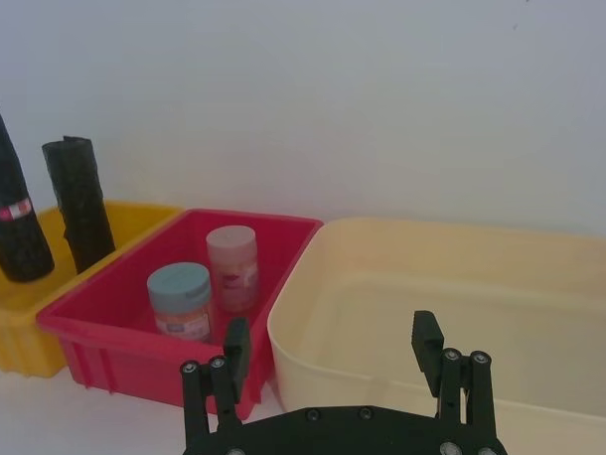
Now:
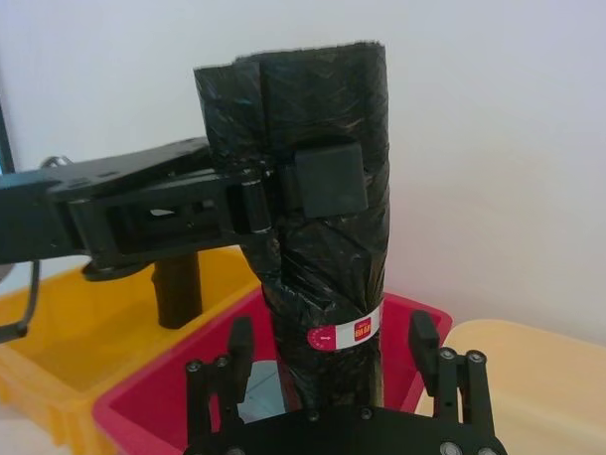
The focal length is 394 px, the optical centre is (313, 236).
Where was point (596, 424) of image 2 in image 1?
[430, 277]
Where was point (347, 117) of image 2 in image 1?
moved
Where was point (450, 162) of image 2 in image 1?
[305, 101]
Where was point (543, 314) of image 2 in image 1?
[392, 211]
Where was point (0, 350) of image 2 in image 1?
out of view
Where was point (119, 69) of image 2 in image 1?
out of view
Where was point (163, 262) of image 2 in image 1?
[72, 217]
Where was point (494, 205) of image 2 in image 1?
[343, 131]
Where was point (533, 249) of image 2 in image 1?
[377, 162]
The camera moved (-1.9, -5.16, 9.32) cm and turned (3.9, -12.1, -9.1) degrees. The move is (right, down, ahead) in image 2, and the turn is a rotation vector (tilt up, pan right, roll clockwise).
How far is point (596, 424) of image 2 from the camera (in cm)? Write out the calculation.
Match in image 1: (430, 277)
Lens distortion: small
Corrected for the turn = (430, 277) rotated by (-3.9, 12.1, 9.1) degrees = (518, 336)
Shift in y = 336 − 424 = -88 px
Pixels from centre = 336 − 236 = 100 px
Depth = (focal length × move down − pixels from centre × move ahead) / shift = (394 × (-5.16) − 100 × 9.32) / (-88) = (-2033.04 − 932) / (-88) = -2965.04 / (-88) = 33.7 cm
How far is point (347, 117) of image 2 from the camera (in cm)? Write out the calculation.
Match in image 1: it moved, so can't triangulate
Estimated depth ≈ 10.1 cm
